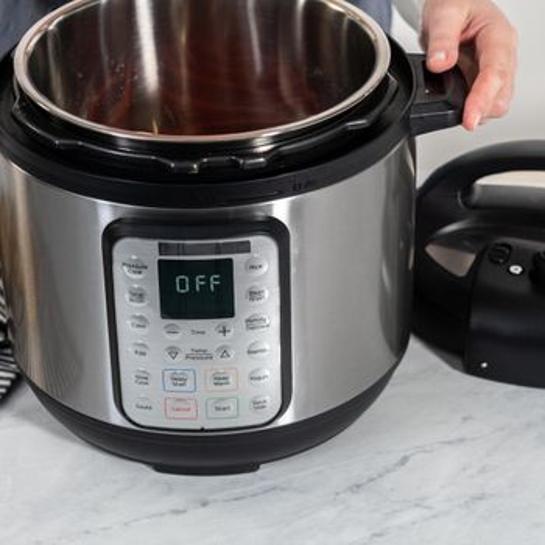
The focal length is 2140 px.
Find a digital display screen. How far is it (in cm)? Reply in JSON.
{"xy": [196, 288], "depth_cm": 140.6}
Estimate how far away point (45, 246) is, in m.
1.451
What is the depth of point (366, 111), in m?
1.446
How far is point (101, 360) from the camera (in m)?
1.465
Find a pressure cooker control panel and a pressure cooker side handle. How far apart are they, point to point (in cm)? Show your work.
Pressure cooker control panel: at (198, 330), depth: about 142.3 cm
Pressure cooker side handle: at (436, 97), depth: about 149.2 cm
Offset across the image: about 23.1 cm
Depth offset = 149.2 - 142.3 = 6.9 cm
Straight-line distance = sqrt(offset across the image^2 + depth offset^2) = sqrt(23.1^2 + 6.9^2) = 24.1 cm
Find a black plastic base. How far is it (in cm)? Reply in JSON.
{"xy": [212, 447], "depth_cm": 148.6}
